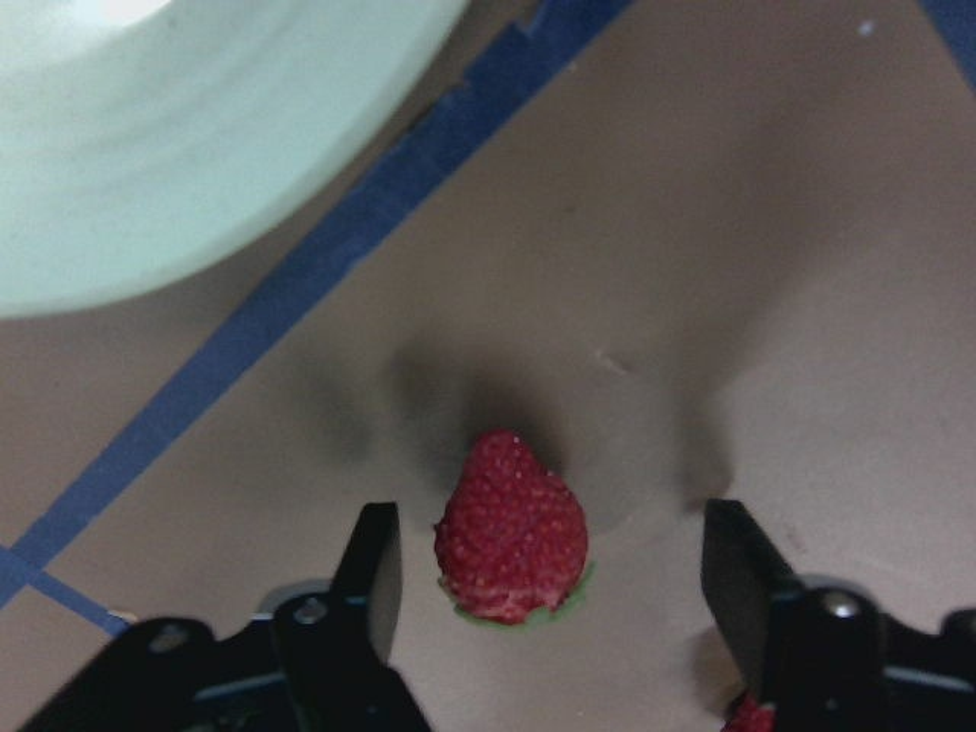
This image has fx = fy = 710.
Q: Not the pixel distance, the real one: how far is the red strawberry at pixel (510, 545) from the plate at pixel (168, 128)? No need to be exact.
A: 9 centimetres
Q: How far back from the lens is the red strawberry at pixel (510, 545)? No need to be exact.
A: 13 centimetres
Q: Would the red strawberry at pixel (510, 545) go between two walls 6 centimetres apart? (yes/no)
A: yes
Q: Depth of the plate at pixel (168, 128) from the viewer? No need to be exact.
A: 10 centimetres
